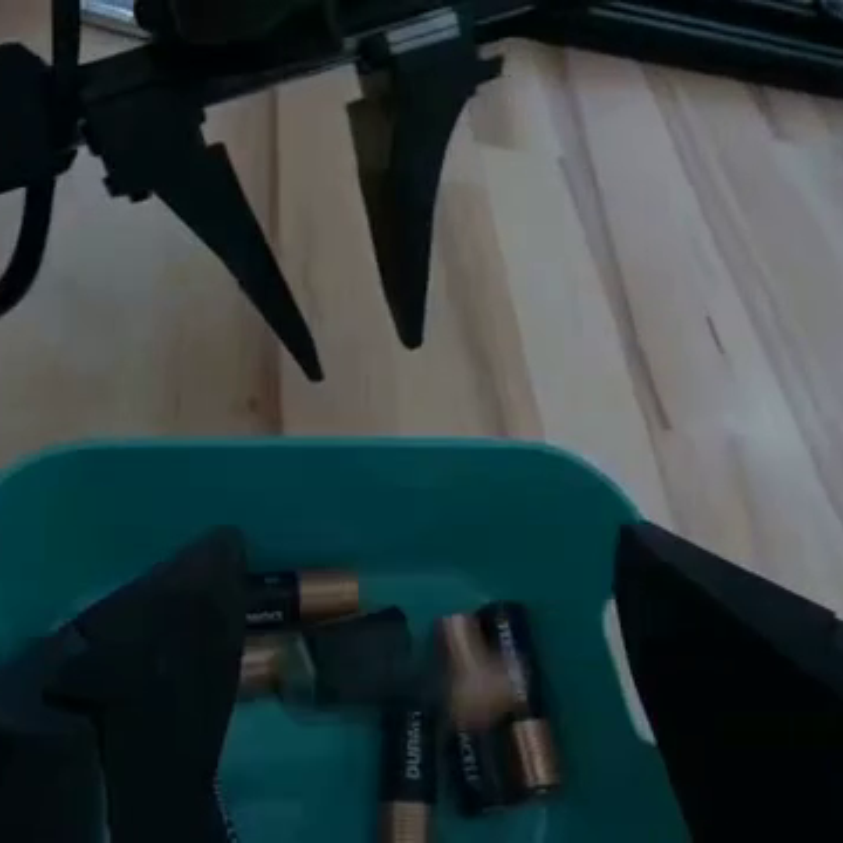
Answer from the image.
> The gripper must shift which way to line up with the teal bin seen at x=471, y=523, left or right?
For alignment with the teal bin seen at x=471, y=523, the direction of travel is right.
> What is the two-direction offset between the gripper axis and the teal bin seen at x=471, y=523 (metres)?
The sideways and vertical offset from the gripper's axis to the teal bin seen at x=471, y=523 is 0.023m right and 0.041m down.
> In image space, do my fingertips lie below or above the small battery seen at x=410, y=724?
The fingertips appear above the small battery seen at x=410, y=724 in the photo.
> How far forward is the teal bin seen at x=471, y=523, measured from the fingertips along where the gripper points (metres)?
For the fingertips to be even with the teal bin seen at x=471, y=523, the arm must advance 0.087m.
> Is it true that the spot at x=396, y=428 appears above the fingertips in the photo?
Yes.
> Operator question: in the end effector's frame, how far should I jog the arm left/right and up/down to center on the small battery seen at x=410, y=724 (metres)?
In the gripper's frame, pointing the fingers straight at the small battery seen at x=410, y=724 calls for a shift of 0.005m right and 0.083m down.
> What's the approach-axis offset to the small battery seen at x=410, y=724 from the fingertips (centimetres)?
The gripper's remaining advance to be level with the small battery seen at x=410, y=724 is 5.8cm.
